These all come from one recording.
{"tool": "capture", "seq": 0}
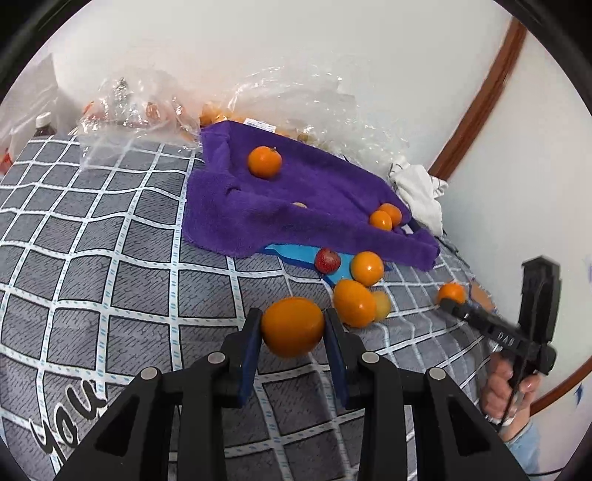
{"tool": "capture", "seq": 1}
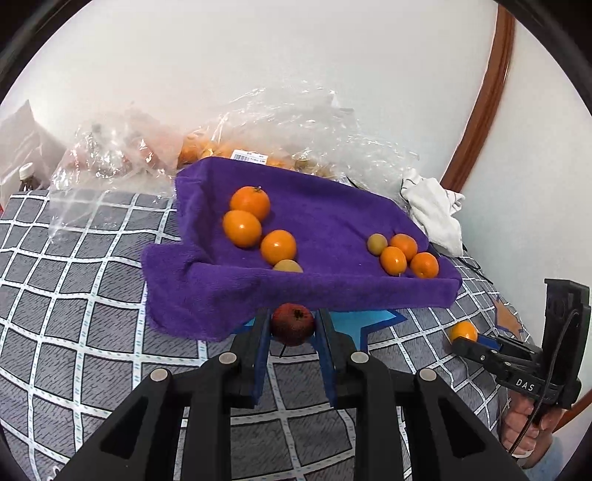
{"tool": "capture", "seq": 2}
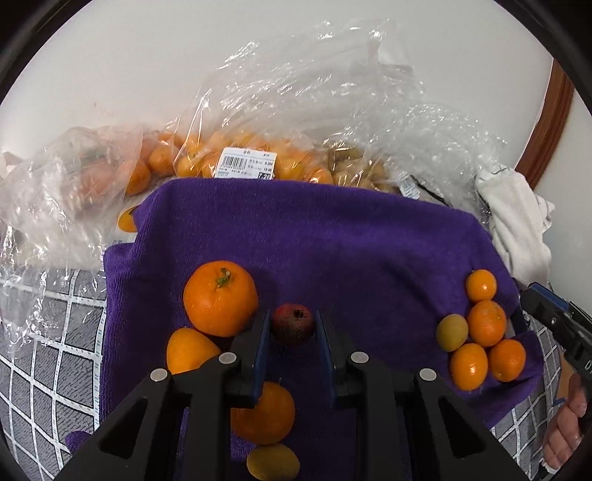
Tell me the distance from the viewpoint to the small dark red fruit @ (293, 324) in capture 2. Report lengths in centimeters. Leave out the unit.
10.8

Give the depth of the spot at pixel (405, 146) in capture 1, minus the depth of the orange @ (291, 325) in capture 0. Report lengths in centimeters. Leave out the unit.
40.2

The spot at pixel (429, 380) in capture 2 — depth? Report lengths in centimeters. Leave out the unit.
6.1

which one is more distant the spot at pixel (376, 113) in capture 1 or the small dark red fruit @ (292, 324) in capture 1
spot at pixel (376, 113) in capture 1

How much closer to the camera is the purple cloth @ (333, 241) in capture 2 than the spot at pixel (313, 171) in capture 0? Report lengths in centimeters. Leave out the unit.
17.6

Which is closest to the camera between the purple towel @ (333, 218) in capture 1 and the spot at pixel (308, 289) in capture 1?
spot at pixel (308, 289) in capture 1

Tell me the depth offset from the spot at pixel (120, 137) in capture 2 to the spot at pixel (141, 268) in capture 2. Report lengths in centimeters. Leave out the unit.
-5.6

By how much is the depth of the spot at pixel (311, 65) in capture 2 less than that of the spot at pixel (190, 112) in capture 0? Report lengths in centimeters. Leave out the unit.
7.0

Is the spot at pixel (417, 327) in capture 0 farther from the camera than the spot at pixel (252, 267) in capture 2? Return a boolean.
true

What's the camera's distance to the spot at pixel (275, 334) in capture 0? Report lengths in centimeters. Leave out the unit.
10.4

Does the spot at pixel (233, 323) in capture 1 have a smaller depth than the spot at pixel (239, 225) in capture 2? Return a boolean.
true

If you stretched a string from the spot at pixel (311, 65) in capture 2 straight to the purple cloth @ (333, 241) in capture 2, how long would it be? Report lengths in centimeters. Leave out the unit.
20.3

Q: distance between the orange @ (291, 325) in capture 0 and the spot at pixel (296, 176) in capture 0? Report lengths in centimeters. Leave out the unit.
25.9

